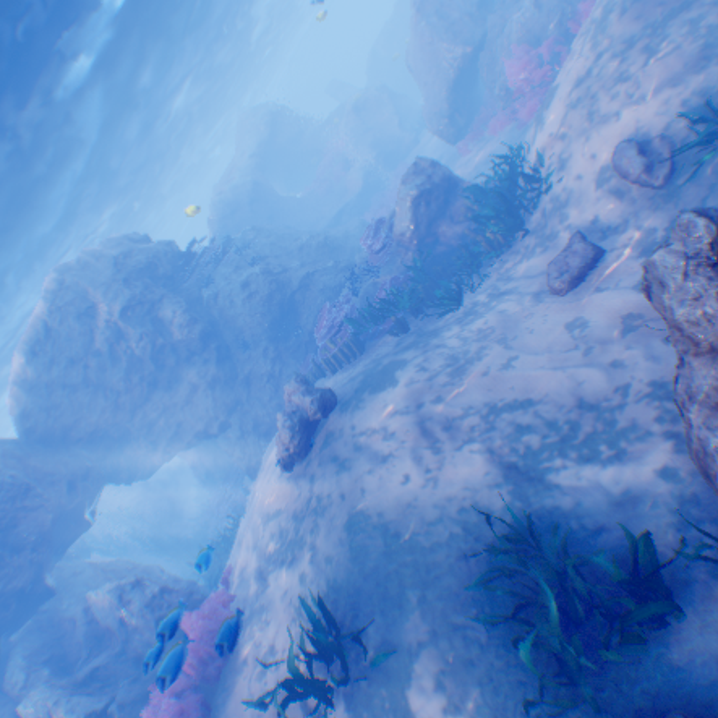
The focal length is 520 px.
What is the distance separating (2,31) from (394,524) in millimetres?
13252

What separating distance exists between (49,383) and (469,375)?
1243cm

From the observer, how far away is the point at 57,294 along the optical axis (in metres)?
15.0

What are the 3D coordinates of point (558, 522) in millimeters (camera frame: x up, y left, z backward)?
(-1892, -2337, -6752)

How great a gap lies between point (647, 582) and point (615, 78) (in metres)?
8.69

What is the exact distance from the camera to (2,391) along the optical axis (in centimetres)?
3027

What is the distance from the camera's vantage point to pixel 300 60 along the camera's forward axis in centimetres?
7387

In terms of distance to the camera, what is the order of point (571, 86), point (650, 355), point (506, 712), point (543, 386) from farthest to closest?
1. point (571, 86)
2. point (543, 386)
3. point (650, 355)
4. point (506, 712)

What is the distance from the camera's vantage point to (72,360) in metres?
15.1

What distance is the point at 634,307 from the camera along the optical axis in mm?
8154

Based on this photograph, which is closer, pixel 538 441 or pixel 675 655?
pixel 675 655

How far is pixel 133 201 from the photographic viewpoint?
31.4 m

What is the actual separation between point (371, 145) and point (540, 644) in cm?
2778

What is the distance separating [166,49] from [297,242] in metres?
10.4

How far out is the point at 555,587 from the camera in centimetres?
579

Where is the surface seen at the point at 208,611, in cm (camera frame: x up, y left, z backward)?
(-466, 288, -1016)

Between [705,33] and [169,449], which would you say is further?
[169,449]

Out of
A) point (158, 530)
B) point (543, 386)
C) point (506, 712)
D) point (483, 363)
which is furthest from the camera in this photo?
point (158, 530)

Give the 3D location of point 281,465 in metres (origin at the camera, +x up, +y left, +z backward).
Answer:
(-2.16, 1.67, -11.07)

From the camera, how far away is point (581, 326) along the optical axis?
8.62 metres

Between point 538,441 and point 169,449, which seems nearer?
point 538,441

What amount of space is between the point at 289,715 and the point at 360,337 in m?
9.00

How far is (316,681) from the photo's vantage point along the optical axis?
704 cm
